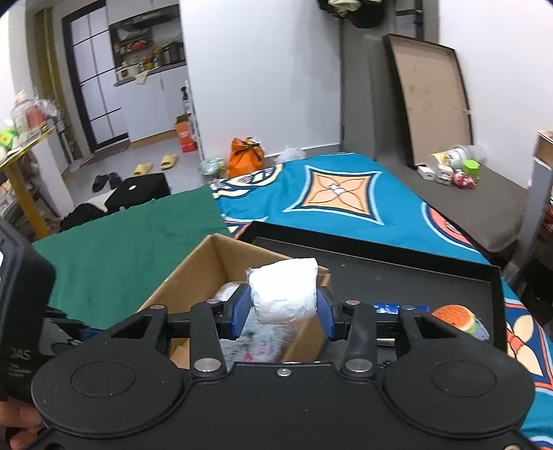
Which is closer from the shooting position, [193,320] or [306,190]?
[193,320]

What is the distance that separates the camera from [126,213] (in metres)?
0.53

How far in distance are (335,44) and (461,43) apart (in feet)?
2.79

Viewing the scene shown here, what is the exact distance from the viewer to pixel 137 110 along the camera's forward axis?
201.3 centimetres

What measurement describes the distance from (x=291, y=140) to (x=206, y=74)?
0.64 meters

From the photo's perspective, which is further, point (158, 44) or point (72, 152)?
point (72, 152)

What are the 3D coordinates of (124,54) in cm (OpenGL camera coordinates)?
(-168.9, 183.1, -185.8)

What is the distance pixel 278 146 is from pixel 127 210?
112.1 cm

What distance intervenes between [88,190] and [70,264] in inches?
68.76

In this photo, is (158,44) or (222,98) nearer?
(222,98)

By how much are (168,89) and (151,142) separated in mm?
557

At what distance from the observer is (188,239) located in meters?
0.44

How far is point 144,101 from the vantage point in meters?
1.98

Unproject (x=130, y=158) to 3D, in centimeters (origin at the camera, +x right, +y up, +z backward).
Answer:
(-142.7, 64.3, -201.9)

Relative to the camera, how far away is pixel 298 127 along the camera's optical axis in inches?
58.12

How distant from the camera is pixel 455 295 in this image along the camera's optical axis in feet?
0.93

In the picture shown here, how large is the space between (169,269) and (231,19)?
4.185ft

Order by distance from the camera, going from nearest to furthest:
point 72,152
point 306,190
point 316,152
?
point 306,190
point 316,152
point 72,152

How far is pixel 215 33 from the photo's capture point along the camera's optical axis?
3.298 feet

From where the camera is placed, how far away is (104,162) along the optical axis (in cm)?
209.0

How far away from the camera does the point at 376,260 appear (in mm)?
353

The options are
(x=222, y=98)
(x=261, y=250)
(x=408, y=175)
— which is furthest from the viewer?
(x=222, y=98)

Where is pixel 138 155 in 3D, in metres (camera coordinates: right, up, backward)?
(-1.334, 0.663, -2.030)
